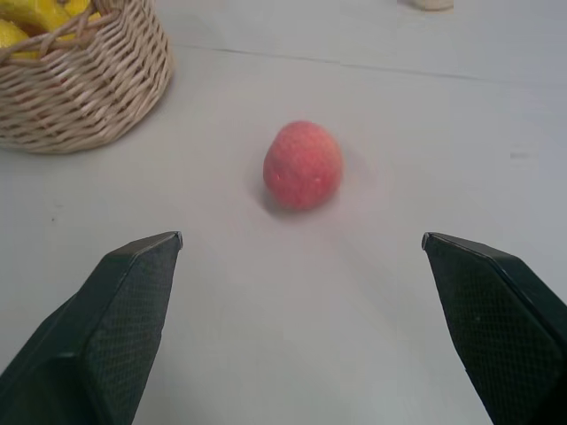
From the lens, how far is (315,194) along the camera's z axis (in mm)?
240

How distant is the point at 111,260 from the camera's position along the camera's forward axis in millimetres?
71

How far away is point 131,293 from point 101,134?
0.274 m

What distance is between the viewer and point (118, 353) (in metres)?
0.063

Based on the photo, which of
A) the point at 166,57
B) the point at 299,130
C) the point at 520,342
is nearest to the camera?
the point at 520,342

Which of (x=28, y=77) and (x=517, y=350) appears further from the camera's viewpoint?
(x=28, y=77)

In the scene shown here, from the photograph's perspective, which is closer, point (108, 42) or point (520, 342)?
point (520, 342)

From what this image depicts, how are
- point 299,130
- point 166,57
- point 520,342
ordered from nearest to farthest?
point 520,342, point 299,130, point 166,57

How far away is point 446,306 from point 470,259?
0.018 meters

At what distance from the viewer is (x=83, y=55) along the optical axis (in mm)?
256

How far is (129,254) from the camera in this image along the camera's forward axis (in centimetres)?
7.3

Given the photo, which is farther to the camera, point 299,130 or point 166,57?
point 166,57

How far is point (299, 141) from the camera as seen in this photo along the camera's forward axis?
232 millimetres

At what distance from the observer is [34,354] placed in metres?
0.054

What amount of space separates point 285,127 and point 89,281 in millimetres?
198

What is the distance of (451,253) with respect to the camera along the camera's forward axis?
88mm

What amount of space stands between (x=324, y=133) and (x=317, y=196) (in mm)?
43

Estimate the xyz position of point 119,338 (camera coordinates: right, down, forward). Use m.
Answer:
(-0.029, 0.023, 0.064)

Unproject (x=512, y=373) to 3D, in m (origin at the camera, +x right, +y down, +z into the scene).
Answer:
(0.044, 0.030, 0.065)

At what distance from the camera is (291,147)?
9.17 inches

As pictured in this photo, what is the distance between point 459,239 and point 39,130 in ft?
1.043

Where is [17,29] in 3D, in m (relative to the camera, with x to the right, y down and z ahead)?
(-0.217, -0.151, 0.286)
